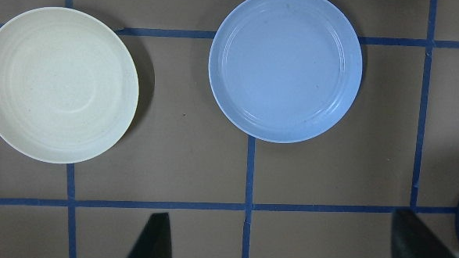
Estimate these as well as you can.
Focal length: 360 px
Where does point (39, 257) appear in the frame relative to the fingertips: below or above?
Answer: below
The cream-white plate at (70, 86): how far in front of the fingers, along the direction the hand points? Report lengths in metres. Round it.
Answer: 0.33 m
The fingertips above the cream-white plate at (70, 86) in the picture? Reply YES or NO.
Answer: NO
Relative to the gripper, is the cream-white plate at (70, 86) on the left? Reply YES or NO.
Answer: YES
